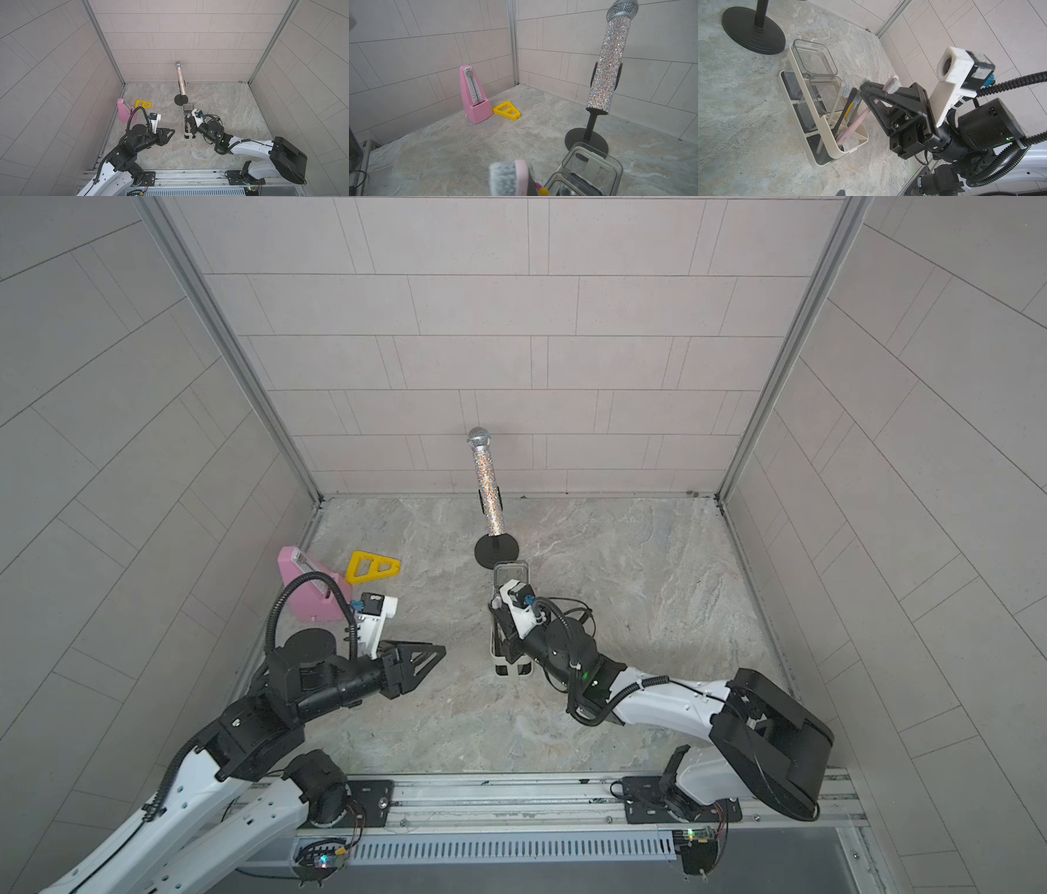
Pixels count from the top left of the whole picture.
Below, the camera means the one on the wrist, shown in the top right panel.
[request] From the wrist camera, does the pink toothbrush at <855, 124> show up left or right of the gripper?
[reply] Left for the pink toothbrush at <855, 124>.
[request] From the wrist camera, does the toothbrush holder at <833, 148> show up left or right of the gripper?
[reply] Left for the toothbrush holder at <833, 148>.
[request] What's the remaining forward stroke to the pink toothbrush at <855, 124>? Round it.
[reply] 15 centimeters along the approach axis.
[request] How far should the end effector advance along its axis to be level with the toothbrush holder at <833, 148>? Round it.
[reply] It's 13 centimeters.
